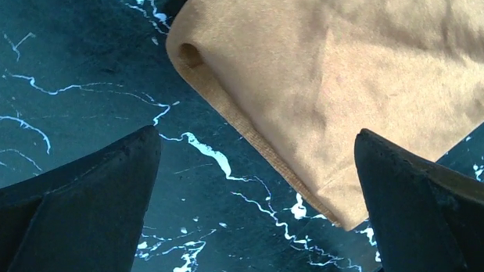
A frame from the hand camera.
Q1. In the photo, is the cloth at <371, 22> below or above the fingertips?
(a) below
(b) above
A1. b

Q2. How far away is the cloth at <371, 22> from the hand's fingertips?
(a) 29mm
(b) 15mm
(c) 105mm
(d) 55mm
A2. c

